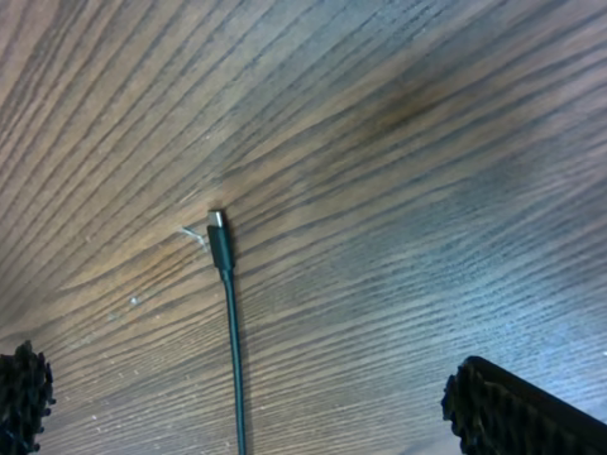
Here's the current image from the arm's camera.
What depth would a depth sensor at the camera report for the spot at pixel (128, 82)?

Around 0.171 meters.

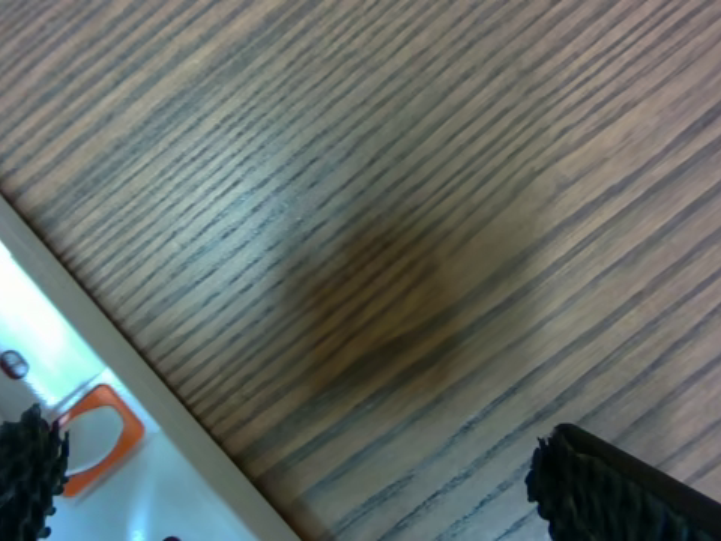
What depth would a depth sensor at the camera report for the spot at pixel (78, 181)?

Around 0.123 meters.

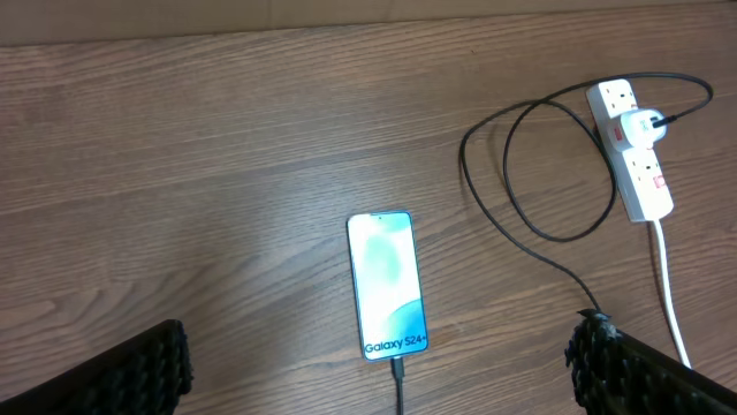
What depth would a depth sensor at the camera report for the spot at pixel (647, 376)?

Around 0.071 meters.

